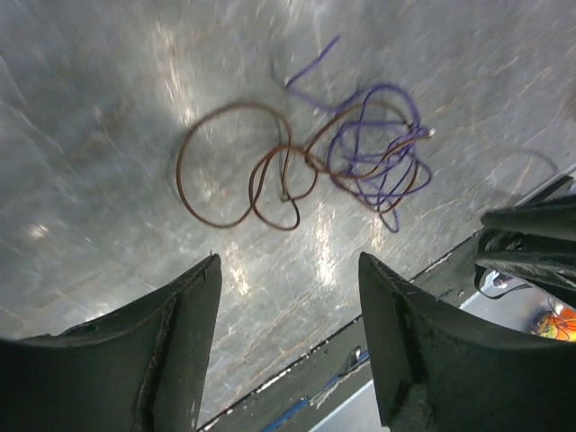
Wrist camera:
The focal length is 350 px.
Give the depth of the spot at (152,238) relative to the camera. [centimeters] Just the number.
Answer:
16.9
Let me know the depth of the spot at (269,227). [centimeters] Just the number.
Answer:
20.9
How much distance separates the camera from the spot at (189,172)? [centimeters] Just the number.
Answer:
16.5
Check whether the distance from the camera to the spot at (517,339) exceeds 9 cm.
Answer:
no
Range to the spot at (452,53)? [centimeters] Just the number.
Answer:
23.5
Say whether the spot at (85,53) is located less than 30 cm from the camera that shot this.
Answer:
yes
